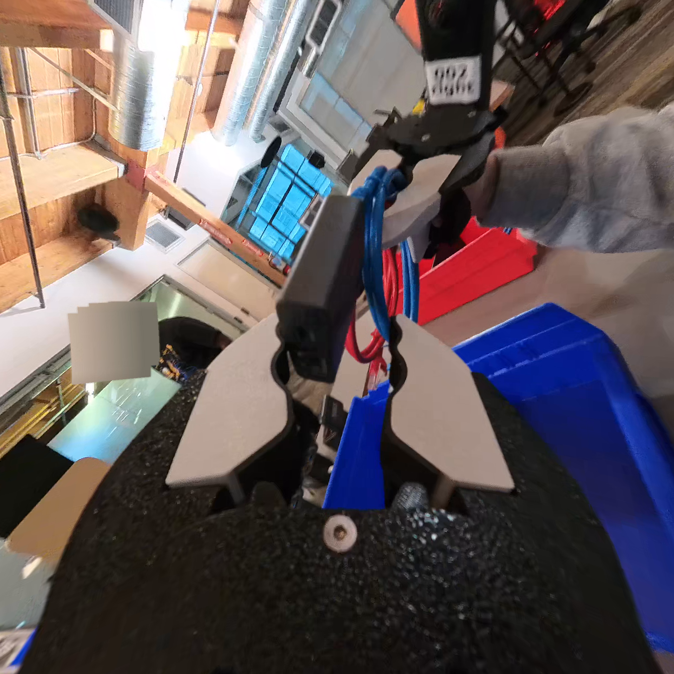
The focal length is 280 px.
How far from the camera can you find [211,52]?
384.2 cm

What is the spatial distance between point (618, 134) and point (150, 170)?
435.2 cm

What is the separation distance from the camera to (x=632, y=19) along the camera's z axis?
2150mm

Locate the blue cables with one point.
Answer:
[375,248]

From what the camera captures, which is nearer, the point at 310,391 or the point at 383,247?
the point at 383,247

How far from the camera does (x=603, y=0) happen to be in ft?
7.307

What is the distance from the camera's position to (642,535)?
0.634 ft

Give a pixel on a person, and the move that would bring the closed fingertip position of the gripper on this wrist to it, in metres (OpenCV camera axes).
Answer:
(189, 343), offset (-0.906, 0.047, 1.595)

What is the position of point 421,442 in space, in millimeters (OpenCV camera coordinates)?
(21, 26, 70)

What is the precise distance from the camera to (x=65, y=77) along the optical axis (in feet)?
8.184

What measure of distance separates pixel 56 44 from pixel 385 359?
3.159 metres

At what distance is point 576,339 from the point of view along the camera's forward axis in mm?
256

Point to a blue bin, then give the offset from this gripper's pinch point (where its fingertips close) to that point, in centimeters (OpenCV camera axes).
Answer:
(547,383), offset (21.9, 5.8, 15.1)

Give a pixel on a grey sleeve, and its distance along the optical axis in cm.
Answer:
(583,182), 23.1 cm

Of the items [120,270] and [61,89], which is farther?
[120,270]

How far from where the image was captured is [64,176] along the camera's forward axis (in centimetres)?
272.5

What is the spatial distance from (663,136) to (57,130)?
13.989 feet

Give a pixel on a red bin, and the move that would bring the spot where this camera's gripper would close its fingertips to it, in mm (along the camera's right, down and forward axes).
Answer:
(474, 262), offset (214, -107, 298)

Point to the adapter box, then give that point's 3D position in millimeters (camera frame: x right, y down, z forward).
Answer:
(321,277), at (-6, -21, 99)

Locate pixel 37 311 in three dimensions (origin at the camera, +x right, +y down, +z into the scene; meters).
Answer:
(-3.359, -0.289, 3.171)

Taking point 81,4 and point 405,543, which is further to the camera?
point 81,4

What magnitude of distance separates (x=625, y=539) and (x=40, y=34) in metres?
3.384

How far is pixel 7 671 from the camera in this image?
1388 millimetres
